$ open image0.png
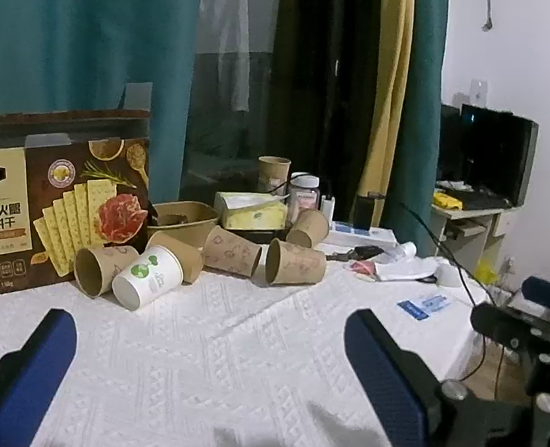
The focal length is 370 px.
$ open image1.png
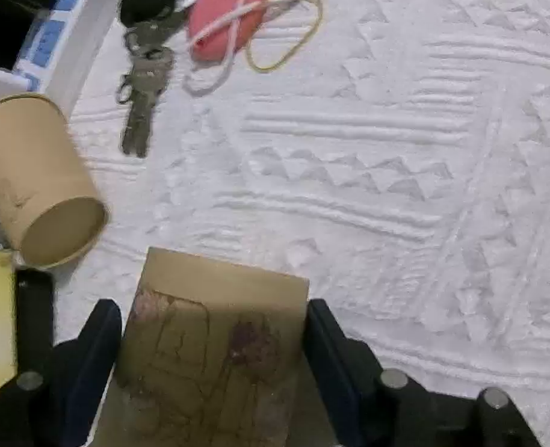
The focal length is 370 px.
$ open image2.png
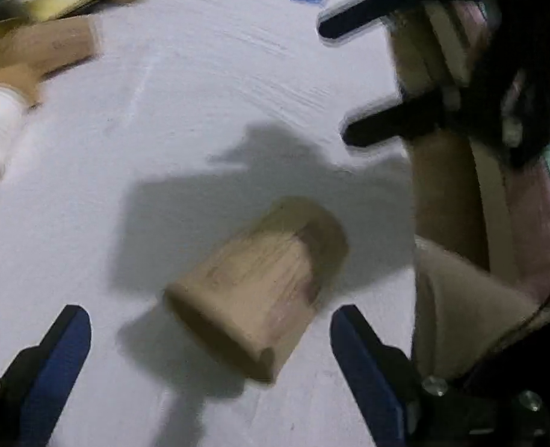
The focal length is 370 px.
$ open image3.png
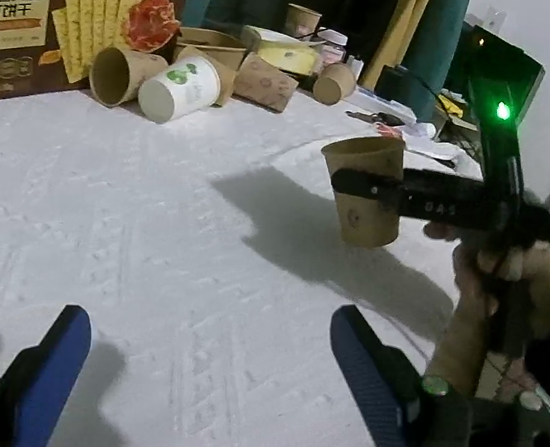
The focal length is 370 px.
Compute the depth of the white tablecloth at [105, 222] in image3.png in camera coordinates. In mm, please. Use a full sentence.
The camera sees the white tablecloth at [105, 222] in image3.png at a depth of 256 mm.
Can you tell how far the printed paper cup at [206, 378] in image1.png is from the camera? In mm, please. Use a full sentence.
Relative to the camera, the printed paper cup at [206, 378] in image1.png sits at a depth of 88 mm.
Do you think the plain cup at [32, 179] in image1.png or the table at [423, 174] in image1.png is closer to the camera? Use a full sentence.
In the comparison between the plain cup at [32, 179] in image1.png and the table at [423, 174] in image1.png, the closer to the camera is the table.
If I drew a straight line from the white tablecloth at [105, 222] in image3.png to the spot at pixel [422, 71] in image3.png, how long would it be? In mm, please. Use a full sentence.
A straight line from the white tablecloth at [105, 222] in image3.png to the spot at pixel [422, 71] in image3.png would be 1191 mm long.
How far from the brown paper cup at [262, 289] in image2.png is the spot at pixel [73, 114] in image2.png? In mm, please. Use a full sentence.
Between the spot at pixel [73, 114] in image2.png and the brown paper cup at [262, 289] in image2.png, the distance is 299 mm.
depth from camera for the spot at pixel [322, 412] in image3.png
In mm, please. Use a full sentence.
The camera sees the spot at pixel [322, 412] in image3.png at a depth of 207 mm.
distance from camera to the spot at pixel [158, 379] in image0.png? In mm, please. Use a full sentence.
Along the camera's viewing axis, the spot at pixel [158, 379] in image0.png is 362 mm out.
